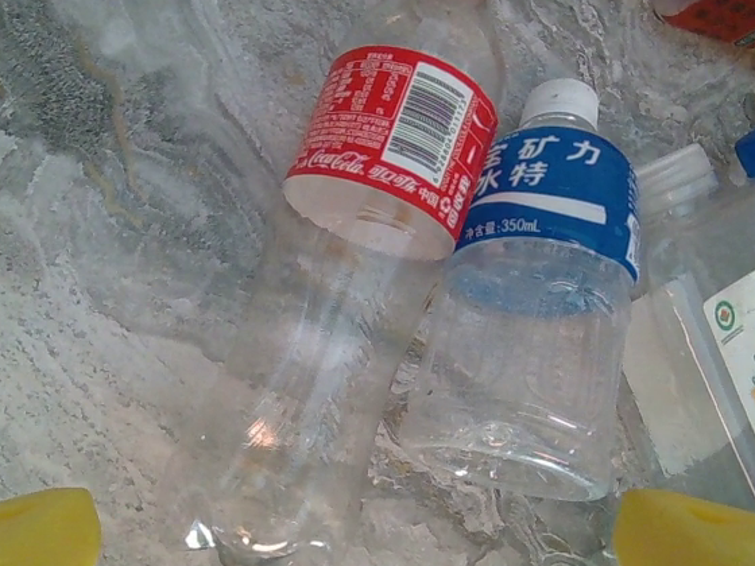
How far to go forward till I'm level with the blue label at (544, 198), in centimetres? 10.4 cm more.
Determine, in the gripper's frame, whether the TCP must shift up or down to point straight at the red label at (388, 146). Move the gripper up.
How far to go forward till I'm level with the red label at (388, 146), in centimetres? 9.2 cm more.
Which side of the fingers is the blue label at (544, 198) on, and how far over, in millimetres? Roughly 61 mm to the right.
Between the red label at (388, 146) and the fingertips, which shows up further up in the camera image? The red label at (388, 146) is further up in the camera image.
